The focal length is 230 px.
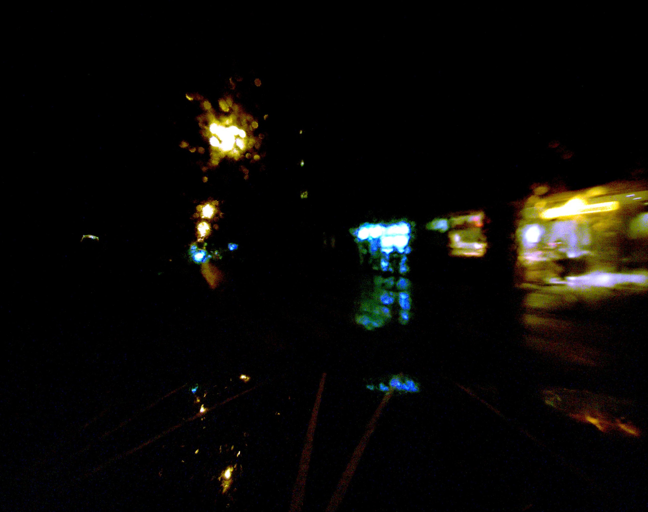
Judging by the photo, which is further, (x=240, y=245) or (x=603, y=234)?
(x=240, y=245)

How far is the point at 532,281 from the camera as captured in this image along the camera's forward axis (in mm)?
8626

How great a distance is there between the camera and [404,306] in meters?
6.83

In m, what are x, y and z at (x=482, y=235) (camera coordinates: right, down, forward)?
(6.22, -0.91, 9.02)

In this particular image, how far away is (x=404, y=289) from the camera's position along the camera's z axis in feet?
32.4

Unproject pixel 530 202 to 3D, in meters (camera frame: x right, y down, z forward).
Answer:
(6.27, -1.70, 6.96)

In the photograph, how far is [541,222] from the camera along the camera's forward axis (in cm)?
807

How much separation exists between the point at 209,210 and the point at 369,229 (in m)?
32.0

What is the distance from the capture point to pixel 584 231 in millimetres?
14745

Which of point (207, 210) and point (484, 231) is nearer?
point (484, 231)

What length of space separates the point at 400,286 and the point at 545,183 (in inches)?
240

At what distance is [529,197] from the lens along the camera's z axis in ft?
25.7

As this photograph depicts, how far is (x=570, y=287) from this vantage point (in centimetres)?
849

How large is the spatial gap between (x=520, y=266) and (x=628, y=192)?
336cm

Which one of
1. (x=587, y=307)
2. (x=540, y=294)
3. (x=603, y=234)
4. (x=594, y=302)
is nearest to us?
(x=587, y=307)

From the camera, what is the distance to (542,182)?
7573 millimetres

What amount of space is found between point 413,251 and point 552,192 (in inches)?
224

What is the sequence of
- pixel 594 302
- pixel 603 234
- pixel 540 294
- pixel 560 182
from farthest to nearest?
pixel 603 234, pixel 540 294, pixel 560 182, pixel 594 302

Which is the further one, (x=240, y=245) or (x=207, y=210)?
(x=240, y=245)

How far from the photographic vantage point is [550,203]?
6962mm

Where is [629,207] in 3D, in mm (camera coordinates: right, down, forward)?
(15330, -2569, 11469)

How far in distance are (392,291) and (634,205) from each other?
503 inches

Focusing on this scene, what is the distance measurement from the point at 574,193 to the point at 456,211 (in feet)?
10.4
